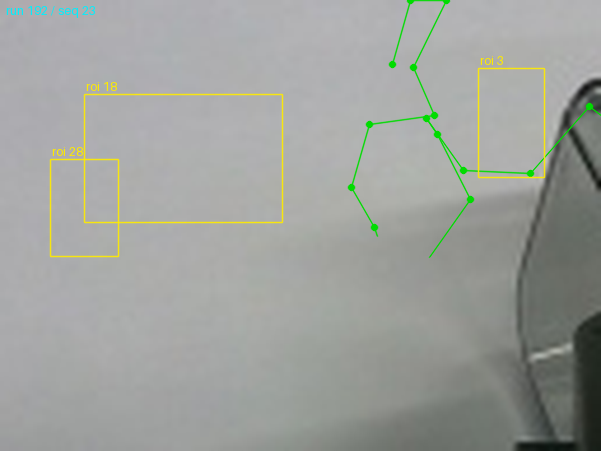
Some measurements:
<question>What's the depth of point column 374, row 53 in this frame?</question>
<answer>Around 19.6 centimeters</answer>
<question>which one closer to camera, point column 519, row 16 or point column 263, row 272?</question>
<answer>Point column 263, row 272</answer>
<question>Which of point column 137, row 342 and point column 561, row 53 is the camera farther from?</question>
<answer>Point column 561, row 53</answer>
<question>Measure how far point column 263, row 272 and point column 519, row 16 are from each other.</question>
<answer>Around 8.2 centimeters</answer>
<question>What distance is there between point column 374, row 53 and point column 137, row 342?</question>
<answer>Around 7.5 centimeters</answer>
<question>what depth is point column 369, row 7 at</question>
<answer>Around 20.4 centimeters</answer>
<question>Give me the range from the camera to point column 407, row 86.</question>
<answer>Around 19.0 centimeters</answer>
